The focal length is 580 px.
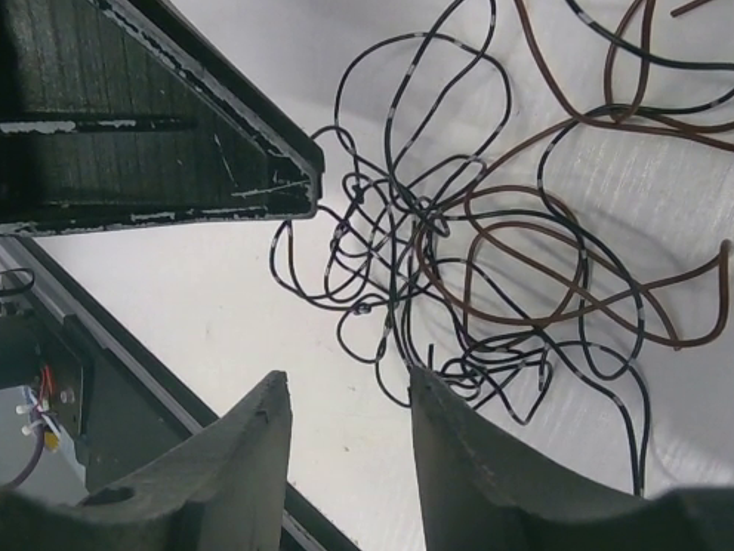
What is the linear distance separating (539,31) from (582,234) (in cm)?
6.4

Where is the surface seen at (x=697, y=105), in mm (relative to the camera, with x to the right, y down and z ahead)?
(86, -44, 154)

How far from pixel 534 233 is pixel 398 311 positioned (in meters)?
0.064

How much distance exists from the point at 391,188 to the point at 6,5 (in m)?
0.136

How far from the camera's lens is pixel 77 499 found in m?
0.485

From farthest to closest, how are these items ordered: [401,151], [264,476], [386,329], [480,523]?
[386,329] → [401,151] → [264,476] → [480,523]

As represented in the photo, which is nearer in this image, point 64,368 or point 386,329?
point 386,329

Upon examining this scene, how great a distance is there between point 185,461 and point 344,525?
19.2cm

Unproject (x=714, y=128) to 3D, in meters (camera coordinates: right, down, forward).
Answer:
(0.088, -0.037, 0.149)

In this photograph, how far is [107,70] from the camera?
0.131 m

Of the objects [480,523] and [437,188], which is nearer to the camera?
[480,523]

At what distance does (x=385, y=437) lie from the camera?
237 millimetres

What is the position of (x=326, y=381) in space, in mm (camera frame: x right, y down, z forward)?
(-18, 48, 259)

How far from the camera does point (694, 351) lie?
0.157 metres

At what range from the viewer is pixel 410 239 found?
221mm

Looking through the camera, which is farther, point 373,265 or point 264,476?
point 373,265

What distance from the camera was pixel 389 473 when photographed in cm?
23.6

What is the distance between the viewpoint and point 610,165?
0.170m

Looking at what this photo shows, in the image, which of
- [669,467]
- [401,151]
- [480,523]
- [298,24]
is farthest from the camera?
[298,24]

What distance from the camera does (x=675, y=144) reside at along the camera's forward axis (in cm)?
15.8

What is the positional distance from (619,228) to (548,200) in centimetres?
2.4

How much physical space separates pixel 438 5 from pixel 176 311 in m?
0.229

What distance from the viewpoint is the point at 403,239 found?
224 mm
